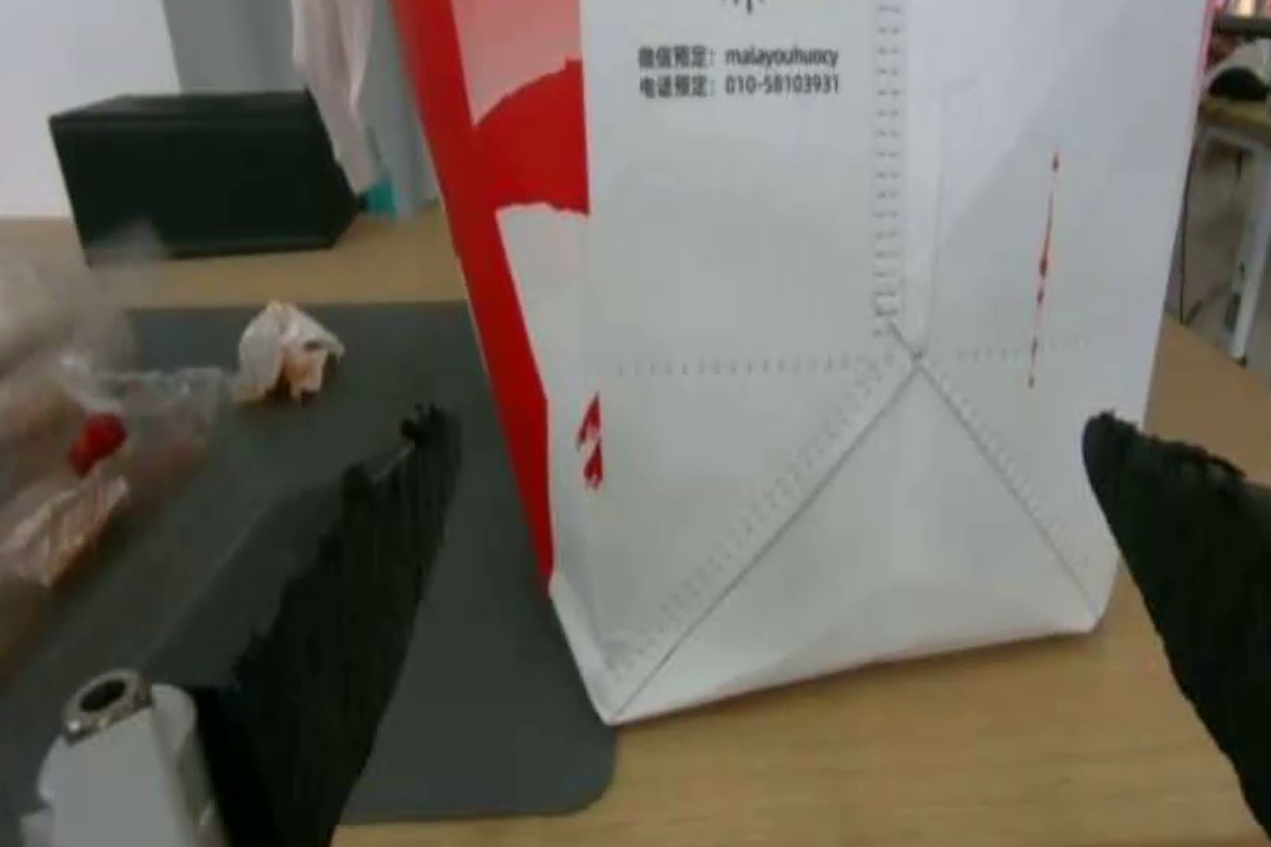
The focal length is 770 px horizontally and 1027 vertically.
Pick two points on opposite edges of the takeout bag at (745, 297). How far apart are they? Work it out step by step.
Actual size ~ 23.2 cm
Edge pixels: (470, 297), (1160, 297)
Size in the image = 1160 - 470 = 690 px
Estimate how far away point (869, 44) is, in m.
0.21
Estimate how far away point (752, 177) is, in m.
0.22
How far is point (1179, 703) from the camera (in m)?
0.28
